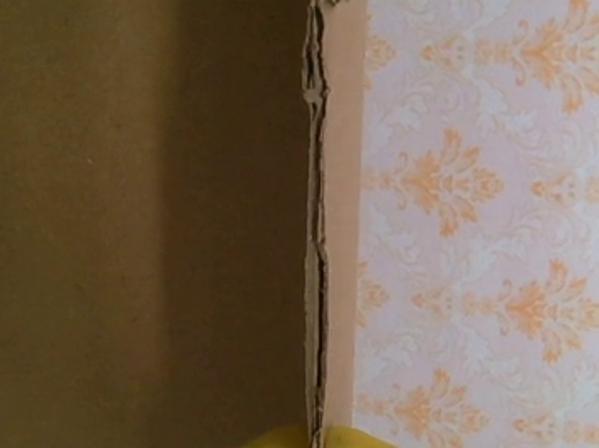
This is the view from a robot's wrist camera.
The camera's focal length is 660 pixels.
Let me know the depth of the point at (440, 343). Use cm.
38.8 cm.
The point at (364, 267) — depth, in cm?
39.3 cm.
From where this photo was taken, how far away is the point at (500, 245), in cm?
36.7 cm.
Find the depth of the point at (378, 54). Use cm.
36.5 cm.
Would the point at (581, 247) be more than 80 cm from the camera in this shot? Yes or no?
No.
What's the distance to the point at (376, 81) from the camera position, in cm?
37.0 cm.
what depth is the point at (465, 78) at
Use cm.
35.5 cm.
